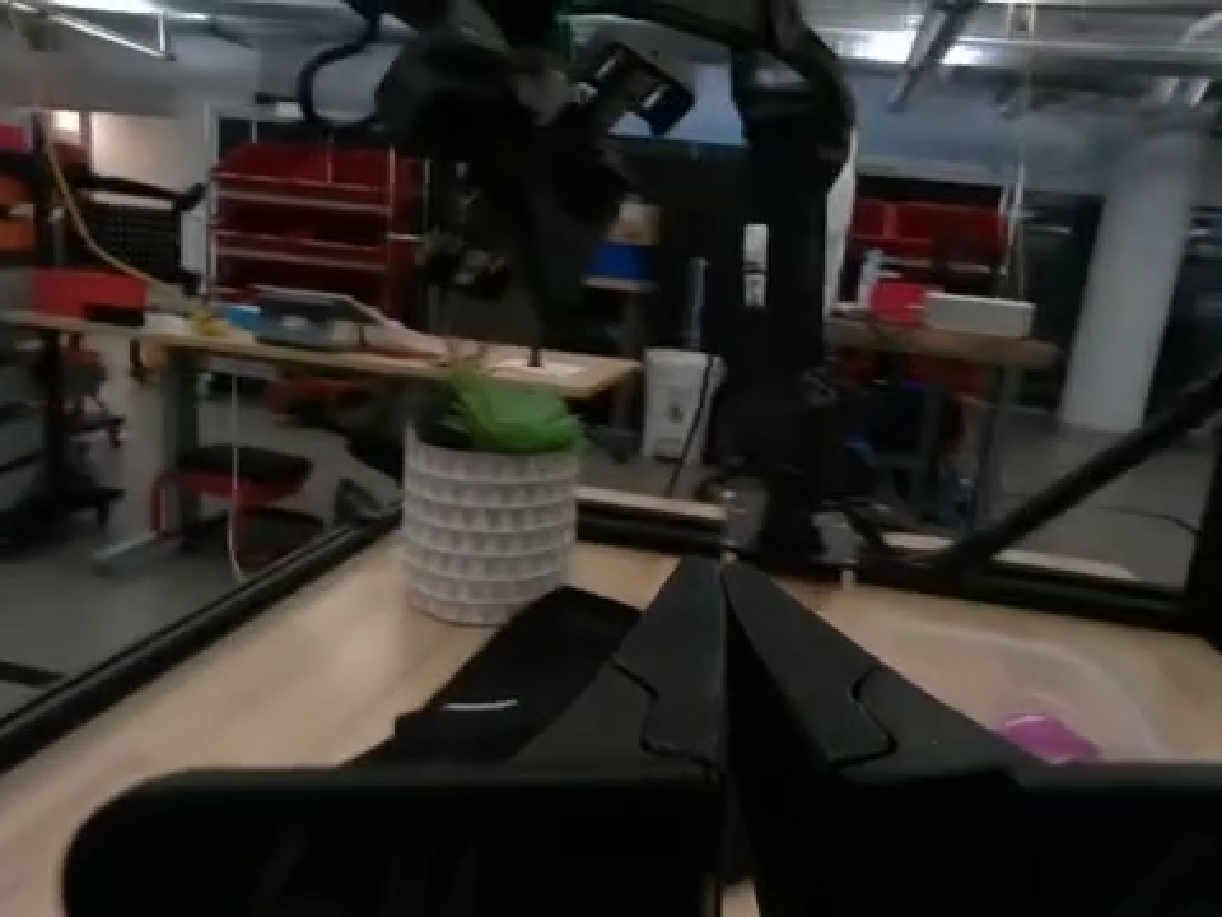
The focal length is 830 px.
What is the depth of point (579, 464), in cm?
63.6
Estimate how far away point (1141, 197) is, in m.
4.710
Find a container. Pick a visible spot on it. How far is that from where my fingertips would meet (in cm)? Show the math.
Where the fingertips would meet: at (720, 610), depth ≈ 11.0 cm
Container: at (490, 508), depth ≈ 58.9 cm
Ahead = object depth - fingertip depth = 58.9 - 11.0 = 47.9 cm
Right of the fingertips ≈ -12.0 cm
Down from the fingertips ≈ 1.1 cm
Distance = √(ahead² + right² + down²) = √(47.9² + (-12.0)² + 1.1²) = 49.4 cm
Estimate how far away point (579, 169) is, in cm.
40.4
